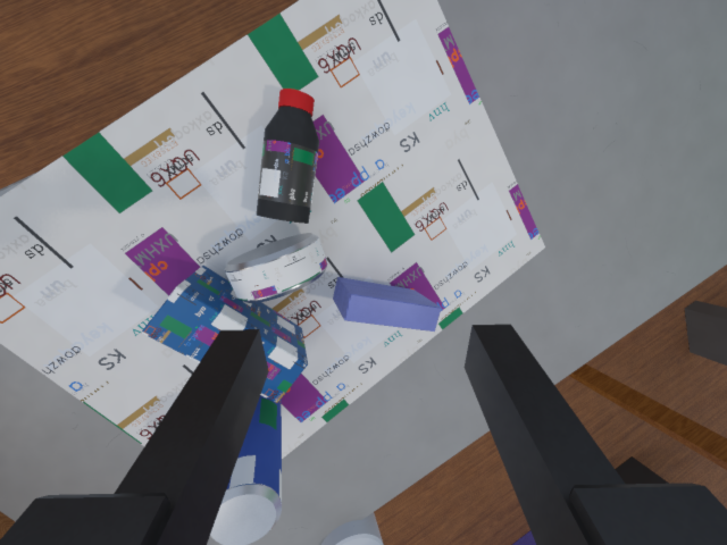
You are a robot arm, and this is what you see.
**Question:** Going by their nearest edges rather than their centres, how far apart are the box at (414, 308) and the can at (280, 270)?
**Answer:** 27 mm

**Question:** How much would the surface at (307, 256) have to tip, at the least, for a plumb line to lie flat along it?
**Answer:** 51 deg

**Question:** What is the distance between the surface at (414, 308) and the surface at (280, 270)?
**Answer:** 133 mm

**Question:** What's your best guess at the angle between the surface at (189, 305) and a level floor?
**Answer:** 0 deg

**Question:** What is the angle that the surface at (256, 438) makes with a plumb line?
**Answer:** 0 deg

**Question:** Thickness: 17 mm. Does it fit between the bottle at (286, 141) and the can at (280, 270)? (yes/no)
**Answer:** no

